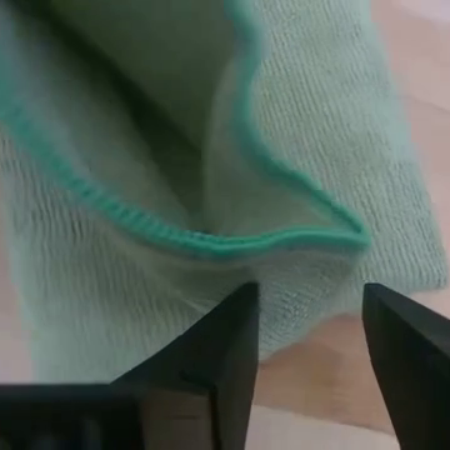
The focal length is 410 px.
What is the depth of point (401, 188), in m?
0.13
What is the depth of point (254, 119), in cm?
12.9
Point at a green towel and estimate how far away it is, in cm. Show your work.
Pixel: (205, 164)
Edge pixels: (0, 201), (392, 85)
Size in the image = √((392 - 0)² + (201 - 85)²) = 409 px
Physical size ≈ 12.8 cm
Depth = focal length × physical size / size in the image = 410 × 12.8 / 409 = 12.8 cm
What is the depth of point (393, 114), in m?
0.14
